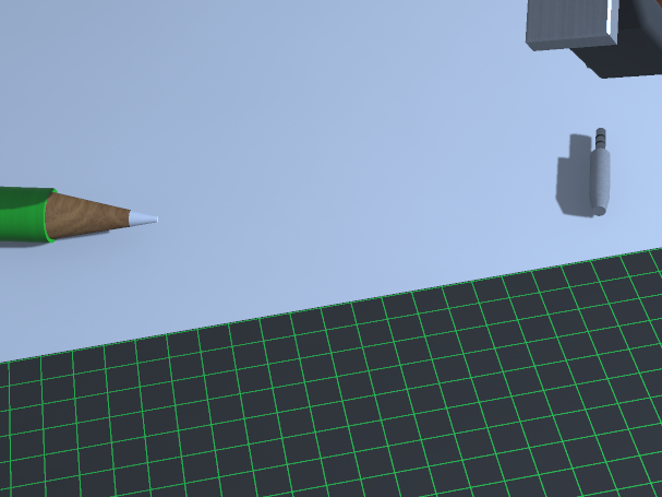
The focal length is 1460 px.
What's the camera depth reading for the spot at column 507, row 229 (inches)? Number only.
19
Measure how much further back the spot at column 324, row 478 is relative to the spot at column 603, row 71. Give it in inches. Number only.
4
How long would a straight line from the plug at column 600, row 175 to the marker at column 4, row 213 be (inches)? Number only.
8
How far does the plug at column 600, row 175 lie from the point of view of this shot (inches)? Number only.
20
